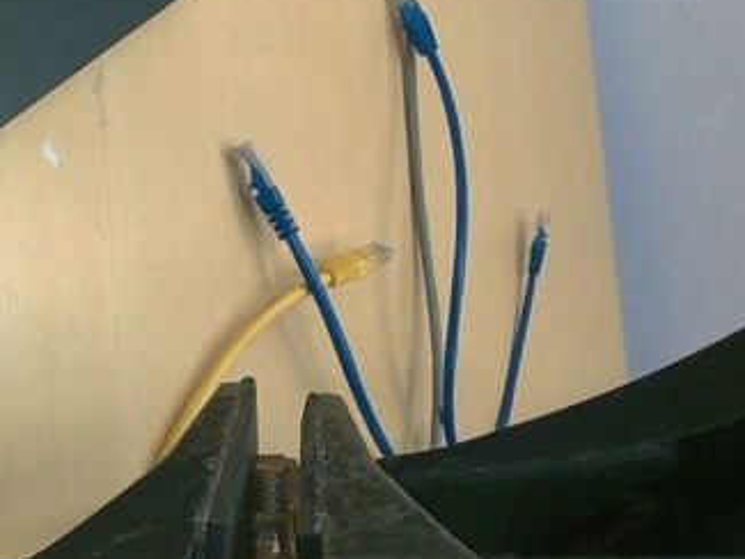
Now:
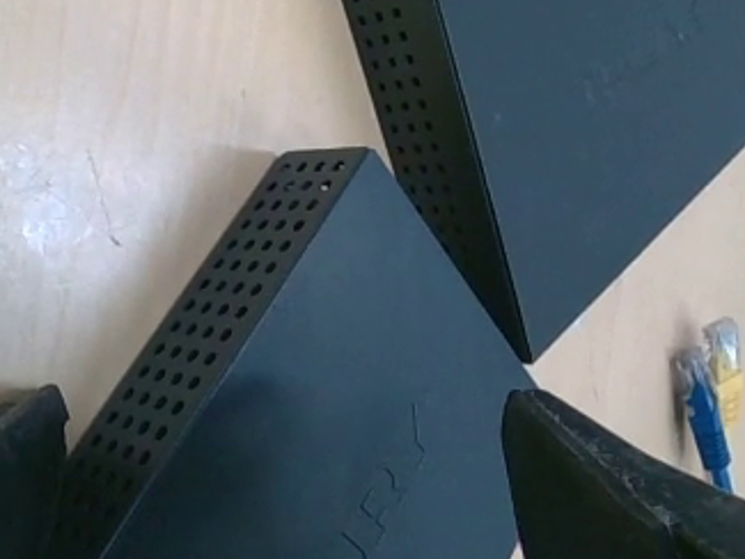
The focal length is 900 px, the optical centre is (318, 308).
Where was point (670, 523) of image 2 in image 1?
on the gripper
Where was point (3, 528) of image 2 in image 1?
on the gripper
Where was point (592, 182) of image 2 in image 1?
out of view
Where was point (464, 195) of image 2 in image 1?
out of view
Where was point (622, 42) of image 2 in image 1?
out of view
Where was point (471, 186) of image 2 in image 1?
out of view
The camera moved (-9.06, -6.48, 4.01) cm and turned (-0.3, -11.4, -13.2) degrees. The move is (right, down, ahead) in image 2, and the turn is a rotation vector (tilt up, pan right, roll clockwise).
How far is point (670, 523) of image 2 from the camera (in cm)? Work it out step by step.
Same point in image 1: it moves with the camera, so can't triangulate
Depth by eye ≈ 8.7 cm
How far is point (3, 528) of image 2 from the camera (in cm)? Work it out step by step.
Same point in image 1: it moves with the camera, so can't triangulate
Depth by eye ≈ 12.1 cm
